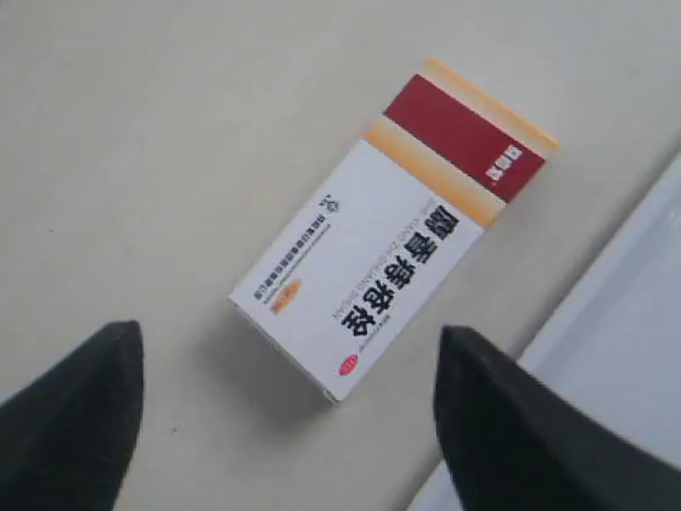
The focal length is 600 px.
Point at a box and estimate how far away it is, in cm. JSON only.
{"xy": [389, 236], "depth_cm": 22.6}
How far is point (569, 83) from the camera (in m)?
0.248
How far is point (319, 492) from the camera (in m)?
0.245
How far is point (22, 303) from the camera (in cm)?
30.0
